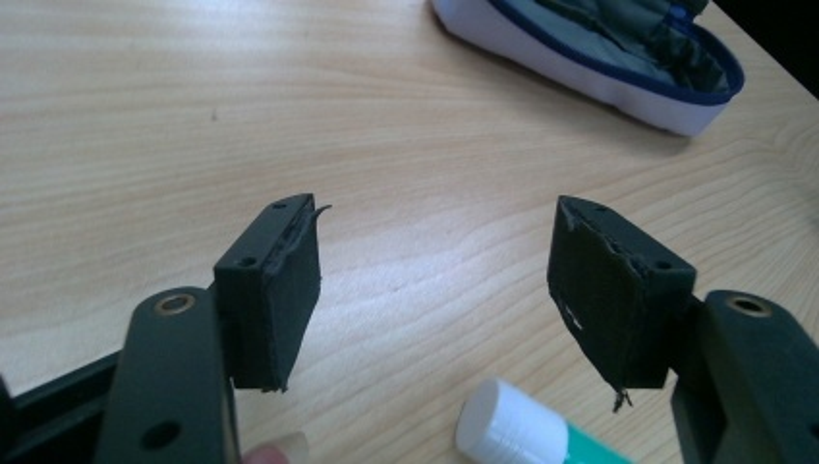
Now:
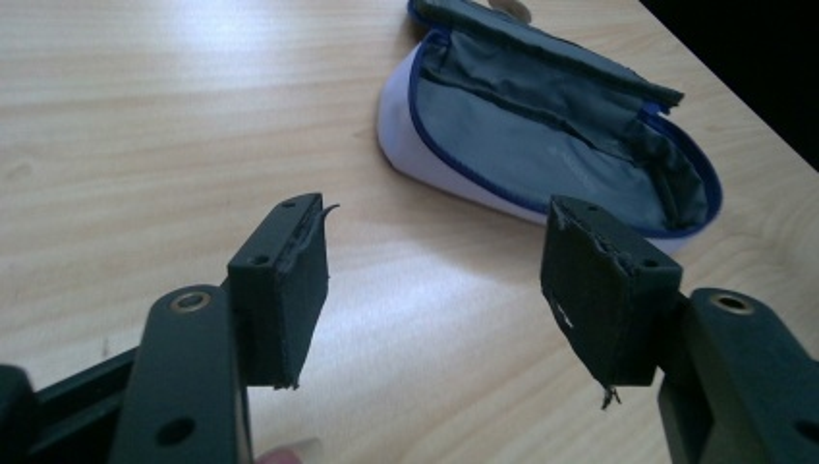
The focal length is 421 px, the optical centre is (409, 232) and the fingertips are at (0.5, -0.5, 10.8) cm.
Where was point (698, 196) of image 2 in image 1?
[720, 83]
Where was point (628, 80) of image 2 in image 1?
out of view
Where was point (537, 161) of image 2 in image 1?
[572, 48]
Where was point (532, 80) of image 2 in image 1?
out of view
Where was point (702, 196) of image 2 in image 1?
[723, 82]
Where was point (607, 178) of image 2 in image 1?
[633, 71]
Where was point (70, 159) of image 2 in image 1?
out of view
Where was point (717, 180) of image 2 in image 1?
[740, 68]
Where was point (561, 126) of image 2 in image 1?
[592, 27]
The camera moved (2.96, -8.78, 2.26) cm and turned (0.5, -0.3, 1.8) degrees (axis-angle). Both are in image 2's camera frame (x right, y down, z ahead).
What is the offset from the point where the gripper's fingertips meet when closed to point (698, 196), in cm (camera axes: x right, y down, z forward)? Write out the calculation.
Match in image 1: (720, 83)
Lens distortion: small
Corrected for the turn = (720, 83) rotated by (-0.5, 0.3, -1.8) degrees = (718, 77)
Disparity in y = 77 - 196 = -119 px
Pixels from centre = 77 - 232 = -155 px
Depth = (focal length * move down - pixels from centre * move ahead) / disparity = (421 * (-8.78) - (-155) * 2.26) / (-119) = (-3696.38 - (-350.3)) / (-119) = -3346.08 / (-119) = 28.1 cm
Right of the camera: about 19.5 cm
Down from the camera: about -2.5 cm
From the fingertips = (right, down, depth) - fingertips = (19.5, -2.5, 28.1) - (0.5, -0.5, 10.8) = (19.0, -2.0, 17.3) cm
Would the fingertips close on that exact spot? no
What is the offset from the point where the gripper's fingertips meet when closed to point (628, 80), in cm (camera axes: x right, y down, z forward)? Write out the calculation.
Match in image 1: out of view, so can't triangulate
Depth: about 30.1 cm
Right of the camera: about 15.8 cm
Down from the camera: about -11.0 cm
From the fingertips = (right, down, depth) - fingertips = (15.8, -11.0, 30.1) - (0.5, -0.5, 10.8) = (15.3, -10.5, 19.3) cm
Would the fingertips close on that exact spot? no
